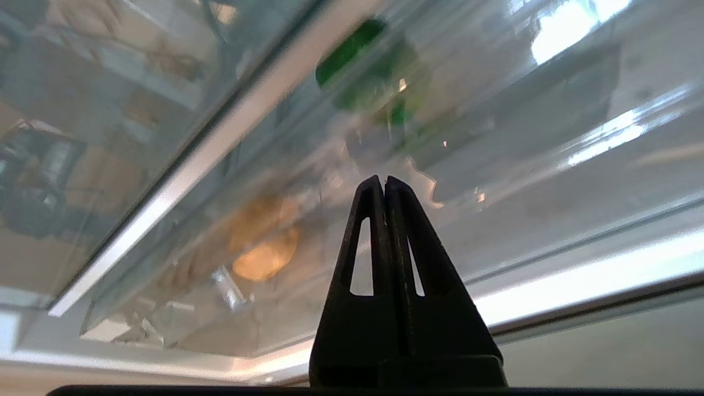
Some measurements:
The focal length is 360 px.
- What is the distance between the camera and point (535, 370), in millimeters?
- Roughly 222 mm from the viewpoint.
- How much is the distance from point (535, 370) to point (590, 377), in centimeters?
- I'd say 3.0 cm.
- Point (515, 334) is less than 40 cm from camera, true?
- Yes
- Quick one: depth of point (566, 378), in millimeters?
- Roughly 210 mm.
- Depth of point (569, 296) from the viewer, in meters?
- Estimated at 0.215 m.
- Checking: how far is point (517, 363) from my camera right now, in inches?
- I'd say 9.1 in.
